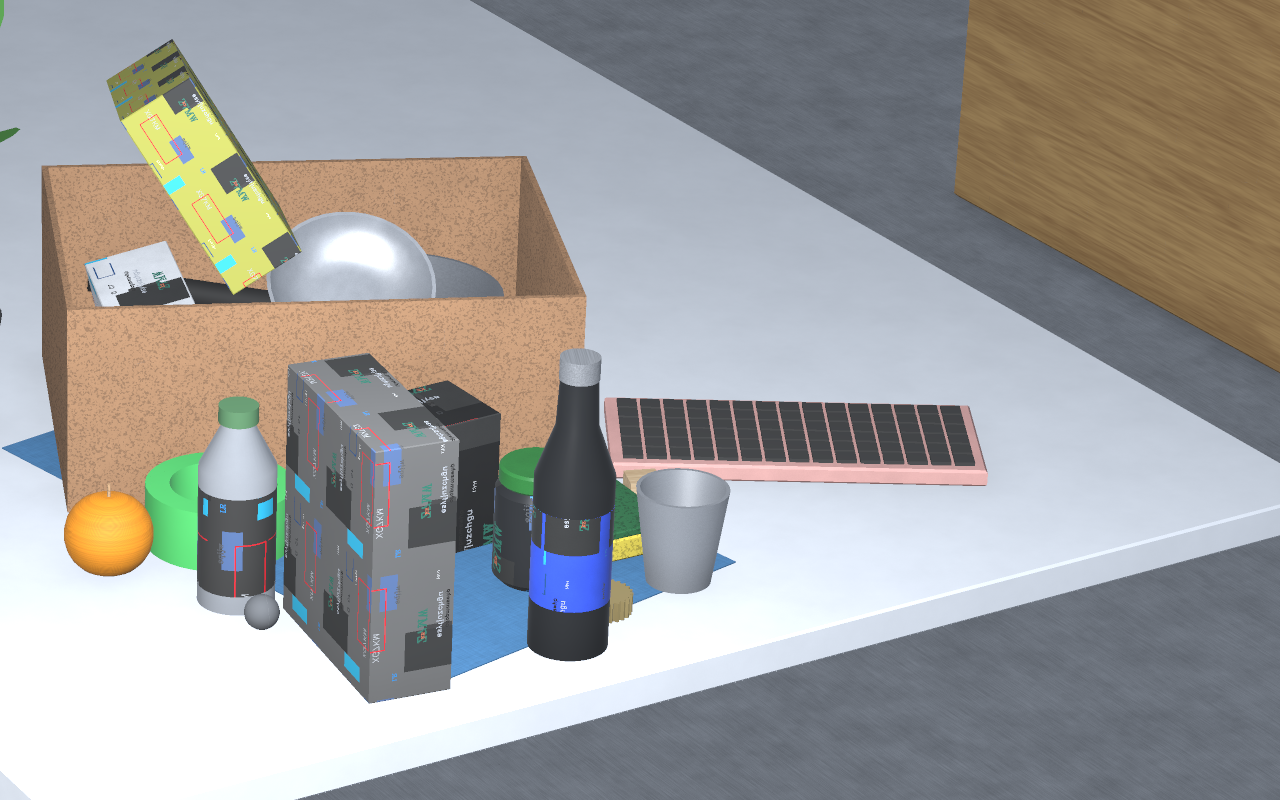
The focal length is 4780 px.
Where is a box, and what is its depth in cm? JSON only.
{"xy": [202, 167], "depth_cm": 368.5}
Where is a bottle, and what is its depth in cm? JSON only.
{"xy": [236, 512], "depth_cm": 351.3}
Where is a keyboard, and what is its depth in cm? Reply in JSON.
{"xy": [797, 440], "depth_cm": 384.5}
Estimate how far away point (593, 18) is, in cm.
674.0
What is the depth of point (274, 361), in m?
3.671
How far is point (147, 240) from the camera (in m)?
3.930
